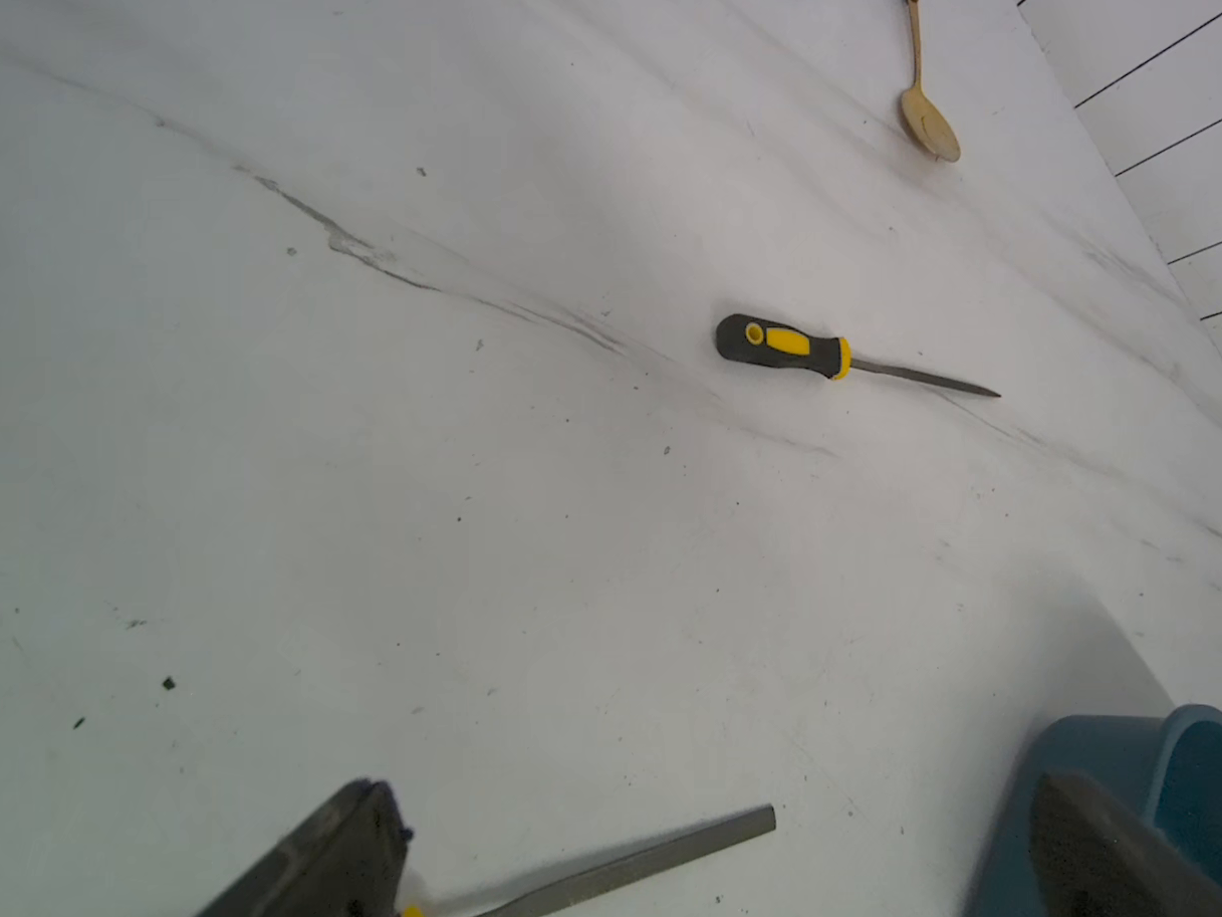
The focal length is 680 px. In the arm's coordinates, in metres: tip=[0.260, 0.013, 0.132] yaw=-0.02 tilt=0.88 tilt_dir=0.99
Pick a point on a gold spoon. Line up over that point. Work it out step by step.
Gold spoon: at (926, 123)
Going straight down, the gripper lands at: (462, 700)
Offset right in the picture ≈ 0.212 m
Offset up in the picture ≈ 0.250 m
Picture right, in the arm's axes = (cos(yaw), sin(yaw)) = (cos(-0.02), sin(-0.02)) = (1.000, -0.020)
Picture up, in the arm's axes = (-sin(yaw), cos(yaw)) = (0.020, 1.000)
Move = offset right × picture right + offset up × picture up = 0.212 × (1.000, -0.020) + 0.250 × (0.020, 1.000) = (0.217, 0.246) m
Goal = tip + move = (0.260, 0.013) + (0.217, 0.246) = (0.477, 0.259) m
Length of the move = √(0.217² + 0.246²) = 0.328 m
Lined up before moving (within 0.02 m)? 0.328 ≥ 0.02, so no
